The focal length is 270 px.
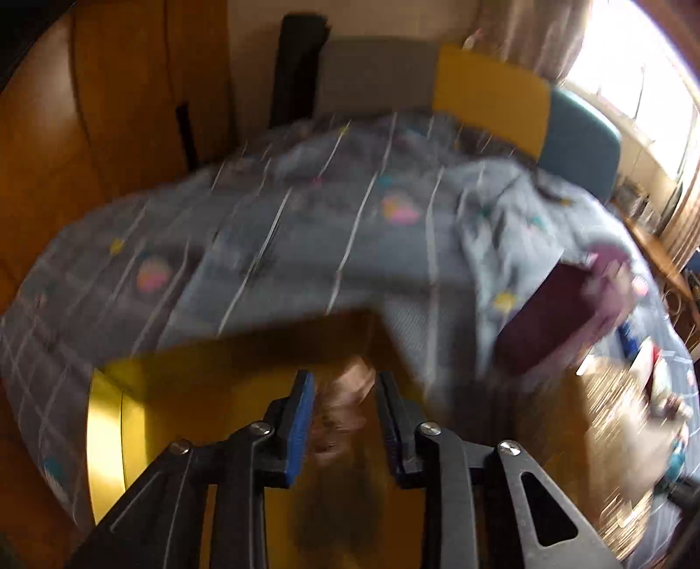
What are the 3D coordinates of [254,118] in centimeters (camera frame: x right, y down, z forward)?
(-42.0, -88.3, 99.4)

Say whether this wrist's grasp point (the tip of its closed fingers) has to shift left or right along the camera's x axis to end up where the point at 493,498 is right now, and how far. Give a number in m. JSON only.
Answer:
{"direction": "right", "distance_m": 0.040}

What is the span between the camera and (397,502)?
16.3 centimetres

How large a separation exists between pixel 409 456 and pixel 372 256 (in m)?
0.278

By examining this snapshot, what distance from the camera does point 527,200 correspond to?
17.24 inches

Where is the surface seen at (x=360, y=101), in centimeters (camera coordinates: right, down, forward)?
(5.3, -64.1, 66.3)

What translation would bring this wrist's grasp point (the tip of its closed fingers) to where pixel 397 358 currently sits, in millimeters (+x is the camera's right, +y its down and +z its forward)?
(40, 4, 63)

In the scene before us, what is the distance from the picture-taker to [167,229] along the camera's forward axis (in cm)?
36.2

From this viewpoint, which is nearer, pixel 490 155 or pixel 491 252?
pixel 491 252

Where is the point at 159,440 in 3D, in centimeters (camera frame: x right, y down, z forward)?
(-16.9, 12.4, 18.3)

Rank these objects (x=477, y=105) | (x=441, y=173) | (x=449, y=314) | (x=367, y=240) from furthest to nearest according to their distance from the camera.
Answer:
(x=477, y=105) > (x=441, y=173) > (x=367, y=240) > (x=449, y=314)

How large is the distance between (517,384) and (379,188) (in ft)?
1.051

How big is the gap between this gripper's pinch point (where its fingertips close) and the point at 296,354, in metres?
0.113

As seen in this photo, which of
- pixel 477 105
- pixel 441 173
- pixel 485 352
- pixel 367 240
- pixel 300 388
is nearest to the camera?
pixel 300 388

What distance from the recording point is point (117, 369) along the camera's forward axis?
0.175 meters

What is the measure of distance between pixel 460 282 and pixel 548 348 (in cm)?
12.3

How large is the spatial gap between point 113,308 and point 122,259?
0.340 ft

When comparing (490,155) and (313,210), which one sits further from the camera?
(490,155)

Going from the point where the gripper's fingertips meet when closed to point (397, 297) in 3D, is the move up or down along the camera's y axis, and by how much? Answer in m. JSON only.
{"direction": "up", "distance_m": 0.044}

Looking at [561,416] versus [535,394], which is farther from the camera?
[535,394]

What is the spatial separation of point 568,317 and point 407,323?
0.515ft

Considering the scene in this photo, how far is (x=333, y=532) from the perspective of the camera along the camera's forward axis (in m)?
0.147

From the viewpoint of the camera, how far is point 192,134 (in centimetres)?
75.3

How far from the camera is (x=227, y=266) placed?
308 millimetres

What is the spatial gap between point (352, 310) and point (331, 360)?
5.9 centimetres

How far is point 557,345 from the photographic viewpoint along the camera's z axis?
17.4 centimetres

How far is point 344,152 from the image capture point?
47.2 cm
